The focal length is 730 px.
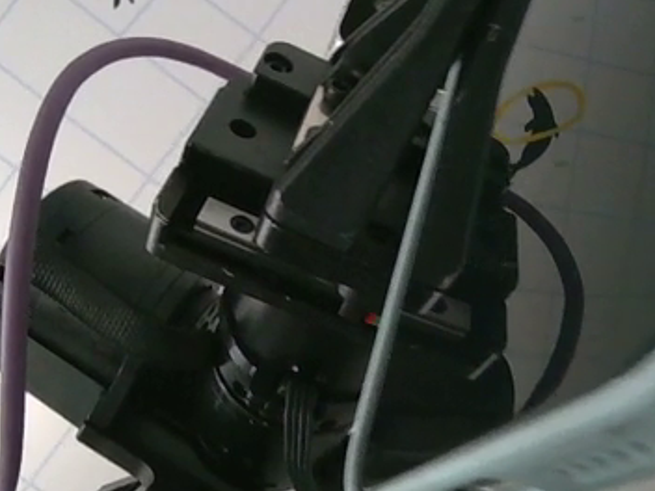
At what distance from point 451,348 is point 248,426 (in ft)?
0.293

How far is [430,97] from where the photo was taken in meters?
0.143

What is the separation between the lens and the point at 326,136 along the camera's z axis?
0.149 m

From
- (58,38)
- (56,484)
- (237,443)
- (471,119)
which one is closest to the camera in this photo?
(471,119)

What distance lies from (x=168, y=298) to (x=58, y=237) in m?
0.041

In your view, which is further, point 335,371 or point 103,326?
point 103,326

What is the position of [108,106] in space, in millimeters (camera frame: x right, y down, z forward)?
(-193, -121, 664)

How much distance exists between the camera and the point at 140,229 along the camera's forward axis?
247mm

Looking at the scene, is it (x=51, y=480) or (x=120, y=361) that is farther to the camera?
(x=51, y=480)

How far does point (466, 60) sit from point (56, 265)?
0.151 m

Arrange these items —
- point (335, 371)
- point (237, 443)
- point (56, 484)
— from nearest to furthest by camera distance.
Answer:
point (335, 371) < point (237, 443) < point (56, 484)

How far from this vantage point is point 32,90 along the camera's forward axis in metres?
0.666

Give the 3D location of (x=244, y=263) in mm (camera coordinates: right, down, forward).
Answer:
(-19, 4, 172)

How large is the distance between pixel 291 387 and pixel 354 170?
0.253 feet

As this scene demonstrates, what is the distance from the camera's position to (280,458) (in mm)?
226

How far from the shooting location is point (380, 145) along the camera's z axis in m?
0.147

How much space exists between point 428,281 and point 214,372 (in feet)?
0.323

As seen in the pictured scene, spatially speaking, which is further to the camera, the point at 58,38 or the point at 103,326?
the point at 58,38

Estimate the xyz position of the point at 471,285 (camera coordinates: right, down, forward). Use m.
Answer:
(0.031, 0.009, 0.156)

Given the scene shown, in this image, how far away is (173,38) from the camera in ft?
2.199

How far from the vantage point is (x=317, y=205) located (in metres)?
0.153

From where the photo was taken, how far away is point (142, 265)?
0.237 meters

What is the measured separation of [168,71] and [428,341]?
0.562 m
